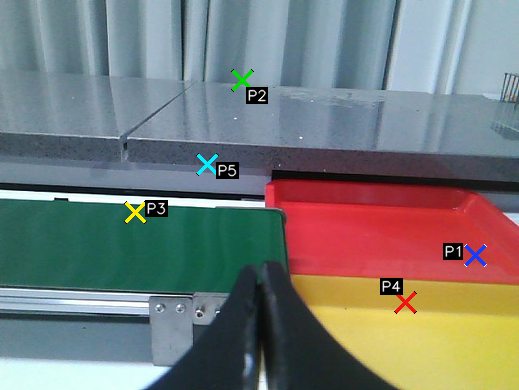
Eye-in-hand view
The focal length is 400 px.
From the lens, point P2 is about 1256 mm away.
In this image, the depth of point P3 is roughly 426 mm.
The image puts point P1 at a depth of 500 mm.
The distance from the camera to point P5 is 605 mm.
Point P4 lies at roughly 397 mm from the camera.
